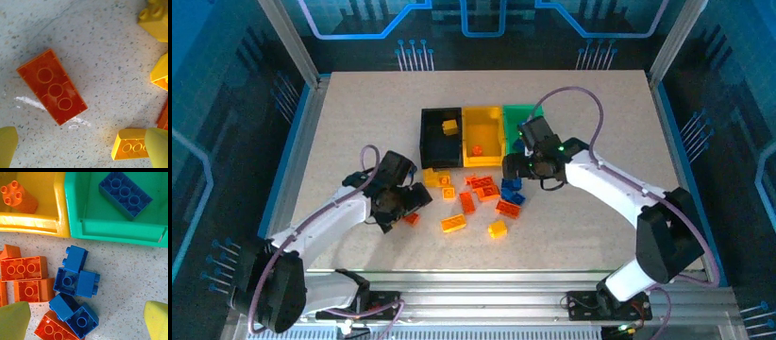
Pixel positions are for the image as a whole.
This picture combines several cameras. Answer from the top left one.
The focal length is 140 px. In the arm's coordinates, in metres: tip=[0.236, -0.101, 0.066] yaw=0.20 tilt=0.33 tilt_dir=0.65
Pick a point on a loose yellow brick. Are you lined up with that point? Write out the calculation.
Loose yellow brick: pixel (129, 148)
Spot straight below the gripper: (69, 109)
Error right in the image ≈ 0.074 m
Error up in the image ≈ -0.067 m
Image right, in the arm's axes = (cos(yaw), sin(yaw)) = (cos(0.20), sin(0.20)) = (0.980, 0.199)
Image up, in the arm's axes = (-sin(yaw), cos(yaw)) = (-0.199, 0.980)
Move = error right * image right + error up * image up = 0.074 * (0.980, 0.199) + (-0.067) * (-0.199, 0.980) = (0.086, -0.051) m
Target = tip + move = (0.236, -0.101) + (0.086, -0.051) = (0.322, -0.152) m
Length of the move = sqrt(0.086^2 + (-0.051)^2) = 0.100 m
Lined up (within 0.02 m)? 0.100 >= 0.02, so no
